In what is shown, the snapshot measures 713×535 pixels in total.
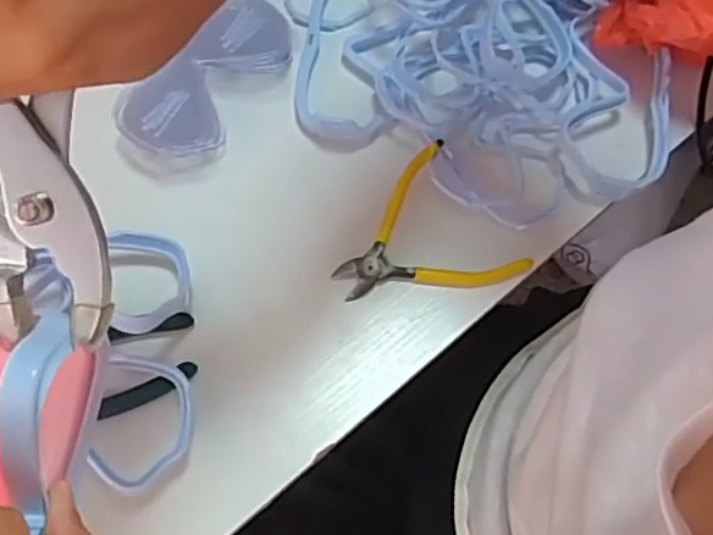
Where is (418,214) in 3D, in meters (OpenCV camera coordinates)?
(0.042, -0.036, 0.518)

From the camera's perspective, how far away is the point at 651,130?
56.7cm

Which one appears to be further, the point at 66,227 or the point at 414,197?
the point at 414,197

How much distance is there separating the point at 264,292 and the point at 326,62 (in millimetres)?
186

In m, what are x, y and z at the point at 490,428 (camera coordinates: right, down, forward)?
(0.094, 0.113, 0.532)

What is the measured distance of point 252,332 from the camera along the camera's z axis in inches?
19.22

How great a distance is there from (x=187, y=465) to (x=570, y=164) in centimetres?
33.3

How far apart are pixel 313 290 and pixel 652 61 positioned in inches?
11.88

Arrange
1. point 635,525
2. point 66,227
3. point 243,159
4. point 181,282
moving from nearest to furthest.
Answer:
point 66,227 < point 635,525 < point 181,282 < point 243,159

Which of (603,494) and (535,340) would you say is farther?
(535,340)

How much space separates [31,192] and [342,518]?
48.3 cm

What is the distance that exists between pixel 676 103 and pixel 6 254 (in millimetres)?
482

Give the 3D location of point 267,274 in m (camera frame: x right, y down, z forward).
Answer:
(-0.059, 0.004, 0.502)

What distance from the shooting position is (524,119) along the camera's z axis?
0.551 metres

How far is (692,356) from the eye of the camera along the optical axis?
280 millimetres

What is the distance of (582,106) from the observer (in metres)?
0.541

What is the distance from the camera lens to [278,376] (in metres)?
0.480

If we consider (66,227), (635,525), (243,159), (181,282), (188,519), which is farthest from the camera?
(243,159)

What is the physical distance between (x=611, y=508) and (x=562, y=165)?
0.974 ft

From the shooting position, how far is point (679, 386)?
282 millimetres

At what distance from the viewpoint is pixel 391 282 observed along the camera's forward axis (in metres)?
0.502

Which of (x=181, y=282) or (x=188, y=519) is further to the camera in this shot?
(x=181, y=282)

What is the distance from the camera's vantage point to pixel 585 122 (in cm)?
54.9
